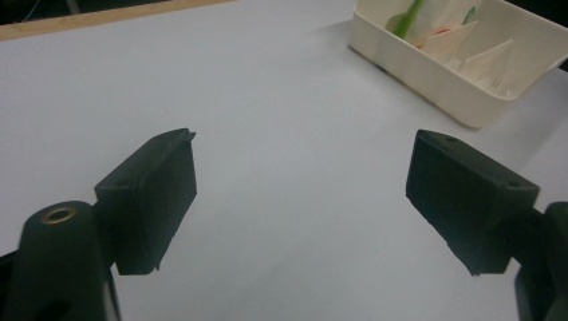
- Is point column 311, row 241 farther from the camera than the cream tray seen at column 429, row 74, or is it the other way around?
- The cream tray seen at column 429, row 74
